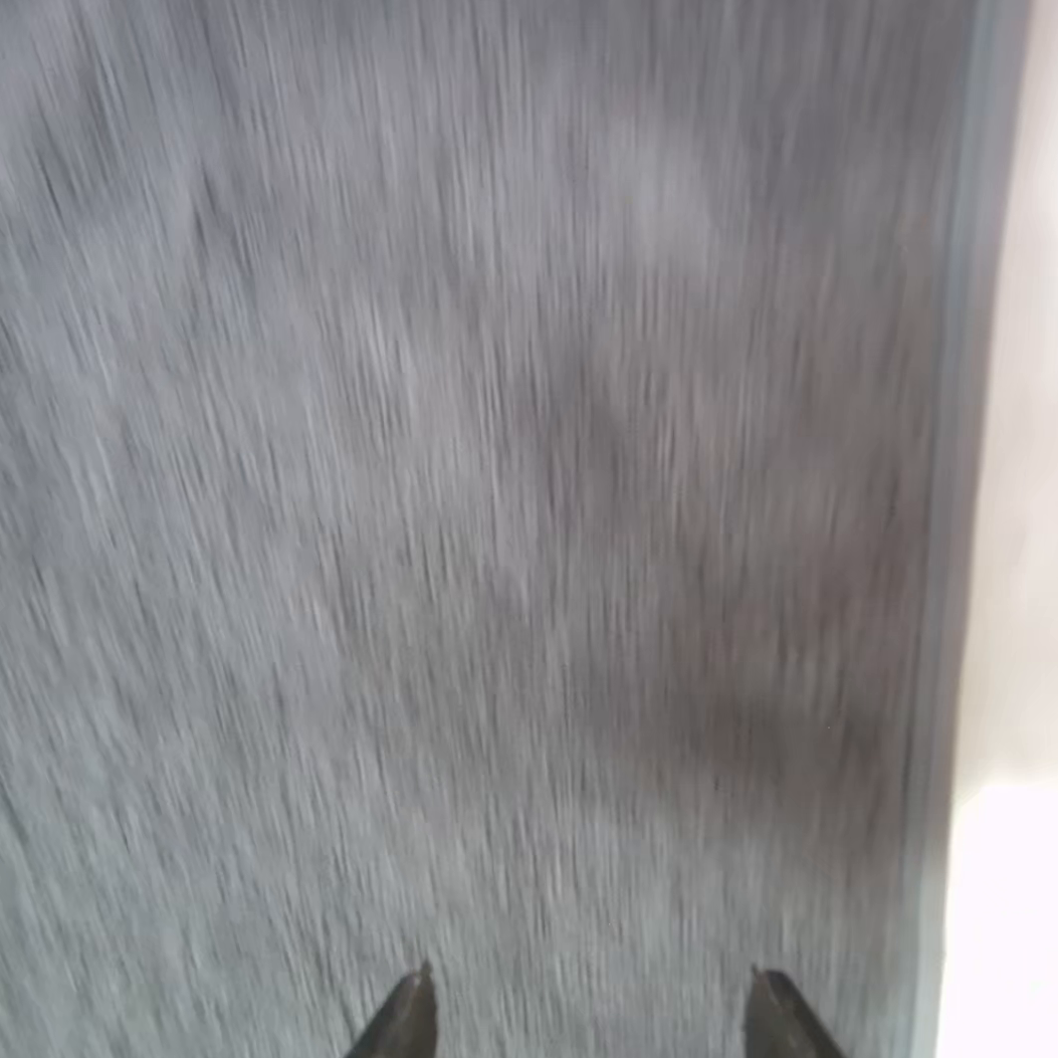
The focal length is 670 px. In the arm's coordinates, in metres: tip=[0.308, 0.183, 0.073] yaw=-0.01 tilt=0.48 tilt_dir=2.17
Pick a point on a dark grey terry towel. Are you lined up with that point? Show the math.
Dark grey terry towel: pixel (290, 386)
Where the gripper would land: (654, 852)
Gap right in the image ≈ -0.070 m
Gap up in the image ≈ 0.091 m
Image right, in the arm's axes = (cos(yaw), sin(yaw)) = (cos(-0.01), sin(-0.01)) = (1.000, -0.010)
Image up, in the arm's axes = (-sin(yaw), cos(yaw)) = (0.010, 1.000)
Move = gap right × image right + gap up × image up = -0.070 × (1.000, -0.010) + 0.091 × (0.010, 1.000) = (-0.069, 0.092) m
Goal = tip + move = (0.308, 0.183) + (-0.069, 0.092) = (0.239, 0.275) m
Length of the move = √((-0.069)² + 0.092²) = 0.115 m
Lined up (within 0.02 m)? 0.115 ≥ 0.02, so no
